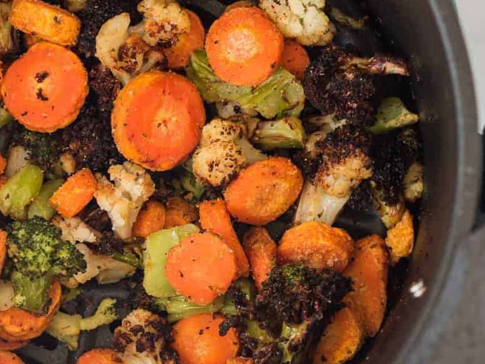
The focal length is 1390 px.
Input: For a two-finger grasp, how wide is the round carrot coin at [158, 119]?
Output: 33 mm or so.
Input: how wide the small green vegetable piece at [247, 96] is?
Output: 19 mm wide.
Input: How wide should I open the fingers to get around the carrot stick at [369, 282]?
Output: Looks like 14 mm.
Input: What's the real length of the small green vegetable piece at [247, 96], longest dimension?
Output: Estimated 41 mm.
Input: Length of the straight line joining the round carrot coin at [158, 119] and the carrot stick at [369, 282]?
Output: Just about 89 mm.
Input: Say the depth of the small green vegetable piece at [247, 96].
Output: Depth: 472 mm.
